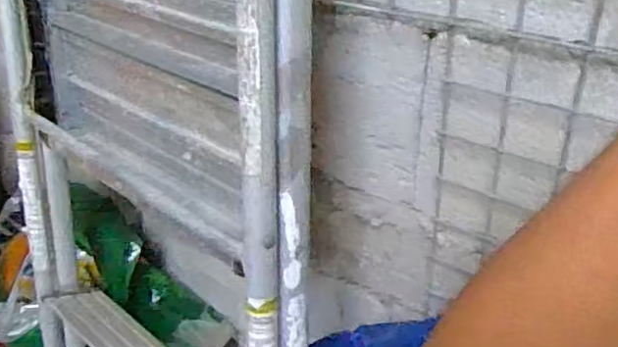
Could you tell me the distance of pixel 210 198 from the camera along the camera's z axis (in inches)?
20.66

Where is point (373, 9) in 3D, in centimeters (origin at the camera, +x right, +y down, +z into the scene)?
(5.6, -14.6, 55.7)

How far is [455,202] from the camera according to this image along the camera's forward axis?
64.4cm

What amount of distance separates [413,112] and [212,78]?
0.724 feet

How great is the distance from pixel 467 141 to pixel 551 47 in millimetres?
121

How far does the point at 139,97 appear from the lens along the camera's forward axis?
55.0cm

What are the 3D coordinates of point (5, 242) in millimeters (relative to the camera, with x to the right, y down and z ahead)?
(-456, 103, 940)

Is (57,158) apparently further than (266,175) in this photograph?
Yes

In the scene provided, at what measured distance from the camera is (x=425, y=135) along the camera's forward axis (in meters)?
0.620

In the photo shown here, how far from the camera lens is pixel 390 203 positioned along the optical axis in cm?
67.5

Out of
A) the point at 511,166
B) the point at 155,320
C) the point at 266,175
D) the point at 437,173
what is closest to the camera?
the point at 266,175

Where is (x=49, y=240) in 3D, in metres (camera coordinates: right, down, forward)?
(-0.300, 0.077, 0.723)

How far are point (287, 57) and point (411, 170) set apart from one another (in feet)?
0.966

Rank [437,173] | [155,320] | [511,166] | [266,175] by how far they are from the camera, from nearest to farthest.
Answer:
1. [266,175]
2. [511,166]
3. [437,173]
4. [155,320]

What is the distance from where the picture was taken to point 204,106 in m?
0.495

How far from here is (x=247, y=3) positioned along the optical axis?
349mm

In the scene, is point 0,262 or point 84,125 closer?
point 84,125

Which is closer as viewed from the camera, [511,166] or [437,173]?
[511,166]

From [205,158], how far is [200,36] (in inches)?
4.05

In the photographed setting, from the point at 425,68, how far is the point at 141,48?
25.0 centimetres

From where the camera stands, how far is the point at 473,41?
53.3cm

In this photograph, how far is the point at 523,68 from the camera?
1.716ft
